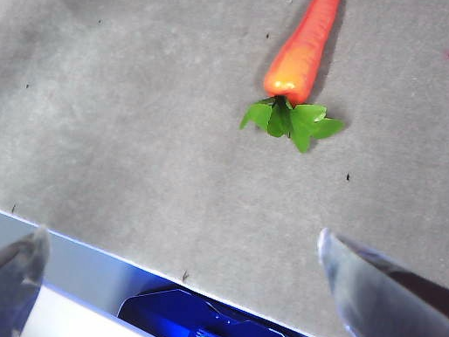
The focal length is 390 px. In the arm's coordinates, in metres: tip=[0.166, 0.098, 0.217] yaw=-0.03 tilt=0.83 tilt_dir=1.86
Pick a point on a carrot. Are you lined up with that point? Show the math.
Carrot: at (304, 43)
Where the gripper would land, going straight down: (271, 296)
Error right in the image ≈ 0.051 m
Error up in the image ≈ 0.212 m
Image right, in the arm's axes = (cos(yaw), sin(yaw)) = (cos(-0.03), sin(-0.03)) = (1.000, -0.030)
Image up, in the arm's axes = (-sin(yaw), cos(yaw)) = (0.030, 1.000)
Move = error right × image right + error up × image up = 0.051 × (1.000, -0.030) + 0.212 × (0.030, 1.000) = (0.057, 0.210) m
Target = tip + move = (0.166, 0.098) + (0.057, 0.210) = (0.223, 0.308) m
Length of the move = √(0.057² + 0.210²) = 0.218 m
Lined up (within 0.02 m)? 0.218 ≥ 0.02, so no
